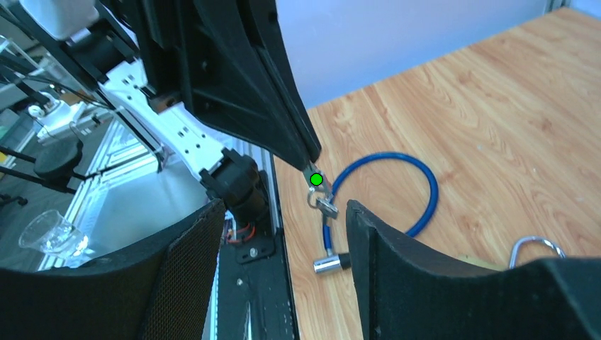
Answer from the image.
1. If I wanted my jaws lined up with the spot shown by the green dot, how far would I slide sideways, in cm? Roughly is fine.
Right by 2cm.
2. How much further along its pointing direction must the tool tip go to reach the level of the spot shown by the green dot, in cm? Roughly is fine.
Roughly 4cm.
